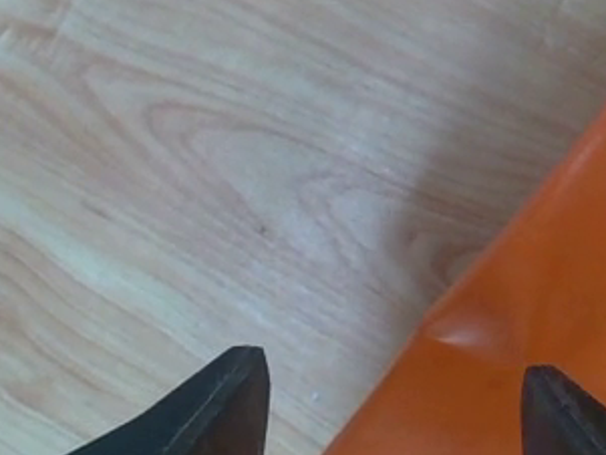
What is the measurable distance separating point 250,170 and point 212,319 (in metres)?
0.041

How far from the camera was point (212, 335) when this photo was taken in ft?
0.764

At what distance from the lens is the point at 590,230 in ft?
0.488

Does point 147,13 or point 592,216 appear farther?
point 147,13

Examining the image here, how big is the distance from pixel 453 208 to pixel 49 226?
108 mm

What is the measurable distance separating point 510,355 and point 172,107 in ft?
0.376

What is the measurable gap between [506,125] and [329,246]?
0.175ft

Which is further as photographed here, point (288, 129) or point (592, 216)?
point (288, 129)

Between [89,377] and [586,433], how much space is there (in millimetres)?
169

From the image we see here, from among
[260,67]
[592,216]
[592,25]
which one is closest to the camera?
[592,216]

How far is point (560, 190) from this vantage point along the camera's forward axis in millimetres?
150

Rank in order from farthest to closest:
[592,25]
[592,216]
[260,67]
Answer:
1. [260,67]
2. [592,25]
3. [592,216]

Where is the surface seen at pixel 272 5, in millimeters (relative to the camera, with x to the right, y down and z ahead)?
(-7, -54, 217)

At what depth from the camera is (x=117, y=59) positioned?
0.228 meters

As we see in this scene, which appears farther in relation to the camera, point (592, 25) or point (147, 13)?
point (147, 13)

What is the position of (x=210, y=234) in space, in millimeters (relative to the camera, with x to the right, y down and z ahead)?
(-23, 2, 229)

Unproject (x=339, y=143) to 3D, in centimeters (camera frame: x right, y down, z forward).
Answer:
(0.9, -2.1, 21.8)

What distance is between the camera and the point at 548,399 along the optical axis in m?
0.119

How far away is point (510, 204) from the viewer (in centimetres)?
21.0

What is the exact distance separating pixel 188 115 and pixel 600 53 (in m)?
0.103

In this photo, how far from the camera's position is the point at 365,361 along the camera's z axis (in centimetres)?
22.4

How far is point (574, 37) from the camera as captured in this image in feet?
0.660

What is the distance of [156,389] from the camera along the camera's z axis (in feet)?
0.783
